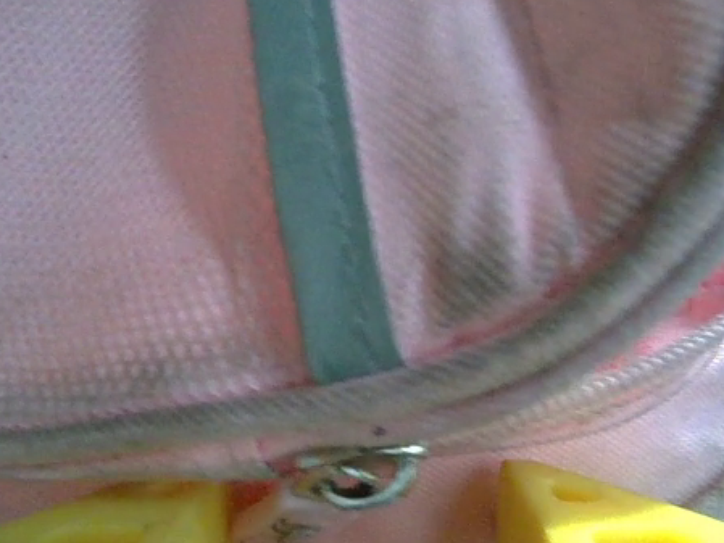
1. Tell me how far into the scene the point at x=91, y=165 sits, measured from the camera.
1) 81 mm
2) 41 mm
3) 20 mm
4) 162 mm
1) 81 mm
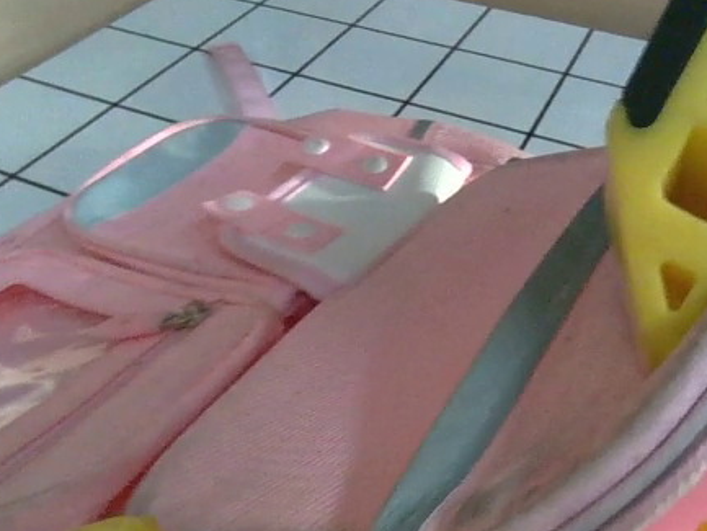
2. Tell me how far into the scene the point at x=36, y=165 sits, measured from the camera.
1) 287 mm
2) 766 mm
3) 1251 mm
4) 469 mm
4) 469 mm
